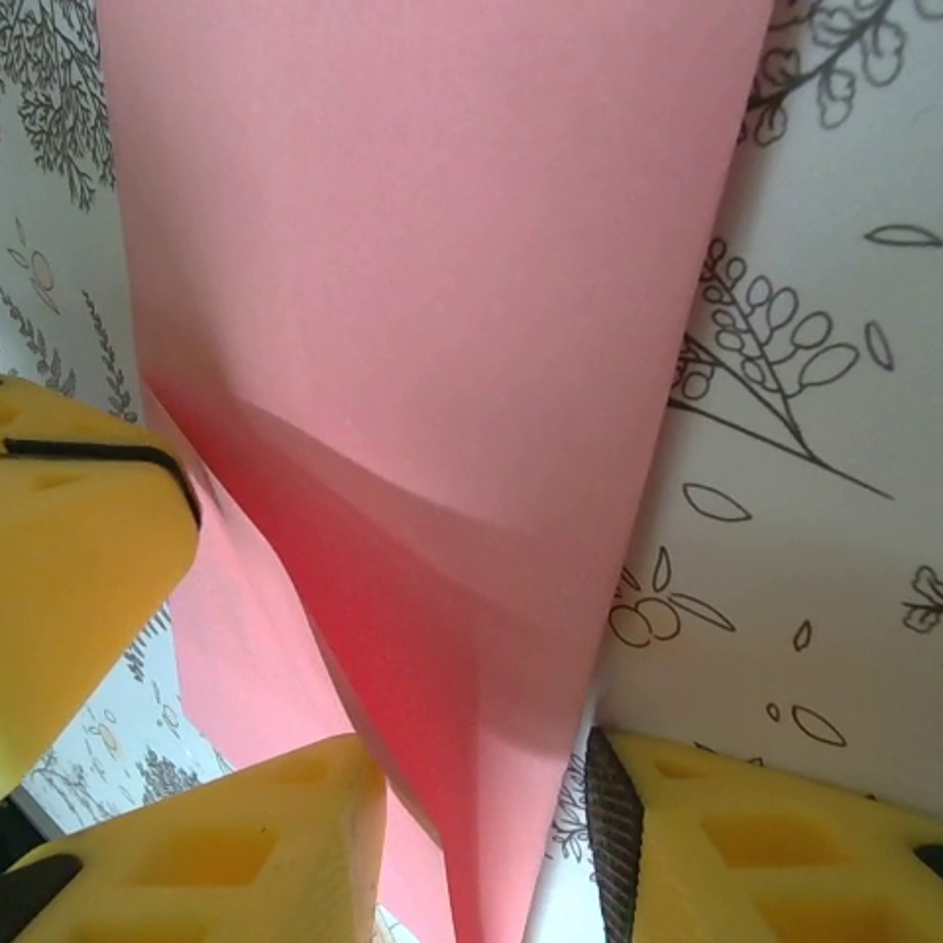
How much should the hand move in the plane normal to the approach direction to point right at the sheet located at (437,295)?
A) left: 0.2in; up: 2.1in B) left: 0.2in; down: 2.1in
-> A
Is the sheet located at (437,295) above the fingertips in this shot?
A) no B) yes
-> B
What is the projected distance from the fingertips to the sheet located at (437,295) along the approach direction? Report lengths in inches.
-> 0.5in.
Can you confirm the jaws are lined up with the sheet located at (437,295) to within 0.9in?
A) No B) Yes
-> A
